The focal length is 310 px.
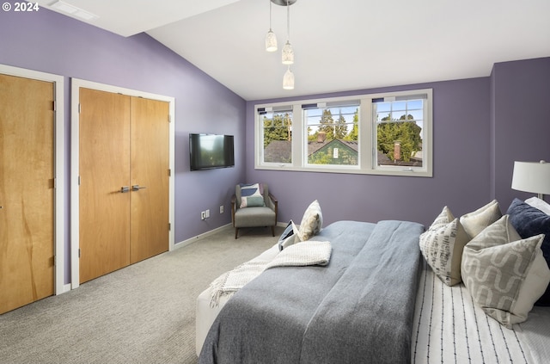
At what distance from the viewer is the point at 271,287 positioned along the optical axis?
5.55 feet

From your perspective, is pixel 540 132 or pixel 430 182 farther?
pixel 430 182

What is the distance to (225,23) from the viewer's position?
343 cm

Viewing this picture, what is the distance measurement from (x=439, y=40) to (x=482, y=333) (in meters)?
3.05

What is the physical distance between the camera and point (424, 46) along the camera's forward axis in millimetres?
3441

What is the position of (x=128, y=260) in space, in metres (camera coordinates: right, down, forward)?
(-1.78, 0.95, 3.70)

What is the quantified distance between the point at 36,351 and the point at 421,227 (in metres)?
3.15

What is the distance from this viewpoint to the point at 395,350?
47.5 inches

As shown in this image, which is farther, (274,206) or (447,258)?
(274,206)

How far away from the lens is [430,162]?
14.0 feet

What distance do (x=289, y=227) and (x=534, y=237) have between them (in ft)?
5.72

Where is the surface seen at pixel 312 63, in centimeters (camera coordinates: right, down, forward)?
(50, -160, 412)

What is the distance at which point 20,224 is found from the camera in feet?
8.85

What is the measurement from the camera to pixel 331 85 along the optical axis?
184 inches

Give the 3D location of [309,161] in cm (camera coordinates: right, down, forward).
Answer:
(61, -36, 534)

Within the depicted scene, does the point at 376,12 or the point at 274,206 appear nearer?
the point at 376,12

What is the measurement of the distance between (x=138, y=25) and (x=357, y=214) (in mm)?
3798

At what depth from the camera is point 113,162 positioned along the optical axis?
3.46 meters

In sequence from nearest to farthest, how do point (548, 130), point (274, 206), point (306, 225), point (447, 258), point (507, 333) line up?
1. point (507, 333)
2. point (447, 258)
3. point (306, 225)
4. point (548, 130)
5. point (274, 206)

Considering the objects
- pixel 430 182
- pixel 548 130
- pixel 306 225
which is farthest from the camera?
pixel 430 182

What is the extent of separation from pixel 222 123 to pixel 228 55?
127 centimetres

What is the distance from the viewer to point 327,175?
5.02 m

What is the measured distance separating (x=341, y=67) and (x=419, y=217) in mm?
2367
